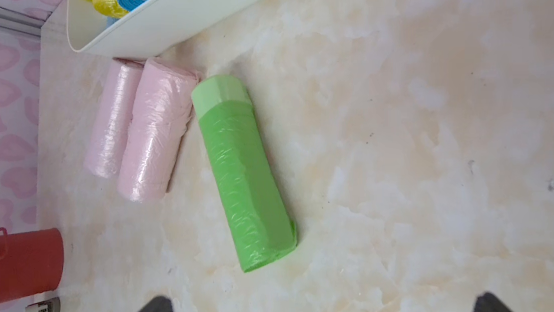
To push the red cup near column 8, row 269 away from the longer bright green roll near column 243, row 170, should I put my hand on the right or left side of the red cup near column 8, row 269, as seen from the camera?
(1) left (2) right
Answer: (2) right
Is it wrong to say the red cup near column 8, row 269 isn't to the left of the longer bright green roll near column 243, row 170?
(1) yes (2) no
Answer: (1) yes
In a coordinate system for this image where y increases upward, would the longer bright green roll near column 243, row 170 get a lower y value than the red cup near column 8, row 269?
(1) yes (2) no
Answer: (2) no
Suppose the image is a map with north at the bottom. Is the longer bright green roll near column 243, row 170 north of the red cup near column 8, row 269?
(1) yes (2) no
Answer: (2) no
Would a student be correct in claiming the camera is closer to the red cup near column 8, row 269 than to the longer bright green roll near column 243, row 170?
(1) yes (2) no
Answer: (2) no
